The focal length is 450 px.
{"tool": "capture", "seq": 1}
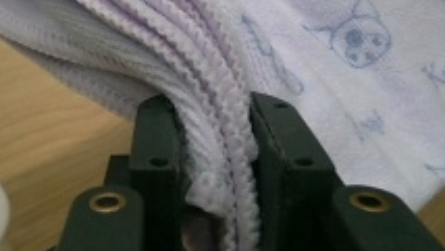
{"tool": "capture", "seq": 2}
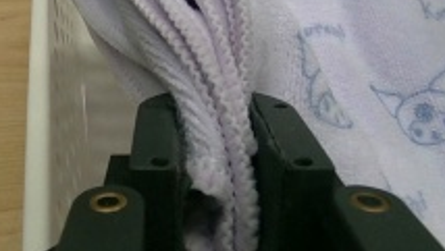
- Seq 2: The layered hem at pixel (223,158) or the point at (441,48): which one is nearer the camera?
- The layered hem at pixel (223,158).
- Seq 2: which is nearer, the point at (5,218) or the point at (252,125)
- Closer: the point at (252,125)
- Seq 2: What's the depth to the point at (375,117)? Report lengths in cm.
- Somewhere near 16.2 centimetres.
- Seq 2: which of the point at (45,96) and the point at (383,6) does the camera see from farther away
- The point at (383,6) is farther.
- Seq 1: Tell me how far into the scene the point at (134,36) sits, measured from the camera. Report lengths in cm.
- Close to 10.2 centimetres.
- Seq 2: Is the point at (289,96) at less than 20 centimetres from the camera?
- yes
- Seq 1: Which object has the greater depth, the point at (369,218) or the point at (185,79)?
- My answer is the point at (185,79).
